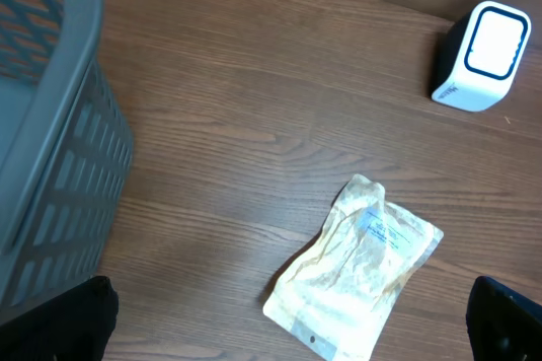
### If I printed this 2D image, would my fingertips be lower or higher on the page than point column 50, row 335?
higher

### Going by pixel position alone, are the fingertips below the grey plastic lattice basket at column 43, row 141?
yes

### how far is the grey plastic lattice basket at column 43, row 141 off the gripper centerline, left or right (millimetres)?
left: 114 mm

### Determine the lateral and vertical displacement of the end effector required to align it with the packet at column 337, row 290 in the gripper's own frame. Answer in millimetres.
right: 76 mm and down: 235 mm

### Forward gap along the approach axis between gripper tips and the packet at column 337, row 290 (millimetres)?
240 mm

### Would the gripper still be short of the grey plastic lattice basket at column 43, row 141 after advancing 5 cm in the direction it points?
yes

